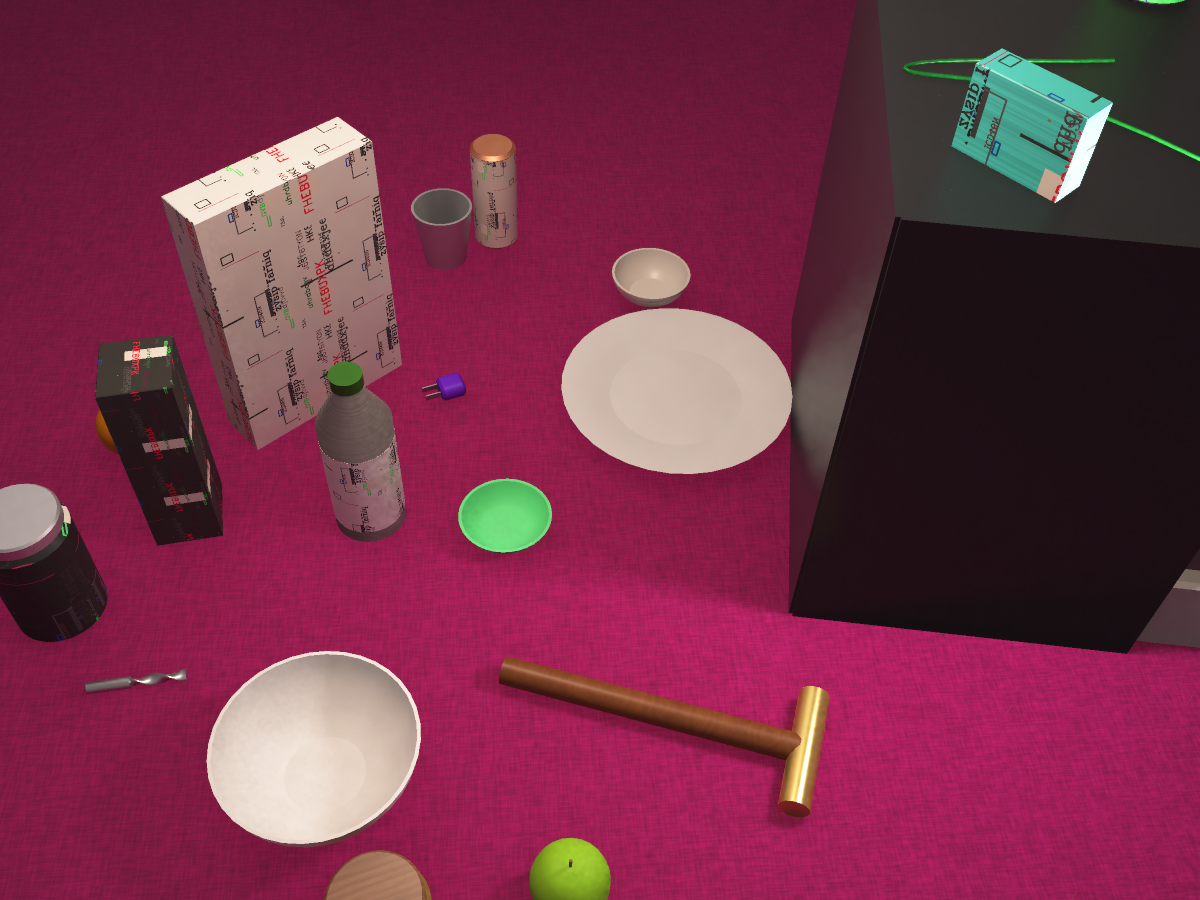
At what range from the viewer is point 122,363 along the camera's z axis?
1.008 meters

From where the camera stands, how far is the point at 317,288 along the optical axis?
1.148 metres

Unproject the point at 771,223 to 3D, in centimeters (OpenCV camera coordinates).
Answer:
(21.8, -28.7, 149.6)

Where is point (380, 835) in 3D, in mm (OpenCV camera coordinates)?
(-178, 312, 953)

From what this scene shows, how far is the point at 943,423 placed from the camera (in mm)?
892

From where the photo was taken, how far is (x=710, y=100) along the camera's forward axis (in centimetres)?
167.8

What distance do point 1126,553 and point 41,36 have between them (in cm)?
162.7

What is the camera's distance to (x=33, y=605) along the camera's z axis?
1.013 m

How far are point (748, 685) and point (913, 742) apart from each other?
0.149m

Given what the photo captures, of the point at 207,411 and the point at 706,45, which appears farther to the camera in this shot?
the point at 706,45

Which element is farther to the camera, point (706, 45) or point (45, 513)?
point (706, 45)

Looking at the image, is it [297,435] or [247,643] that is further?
[297,435]

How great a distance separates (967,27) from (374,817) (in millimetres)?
766

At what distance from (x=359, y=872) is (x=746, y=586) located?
1.513 ft

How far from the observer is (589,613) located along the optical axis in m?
1.100

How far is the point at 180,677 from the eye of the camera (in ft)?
3.396

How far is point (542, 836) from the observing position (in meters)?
0.957
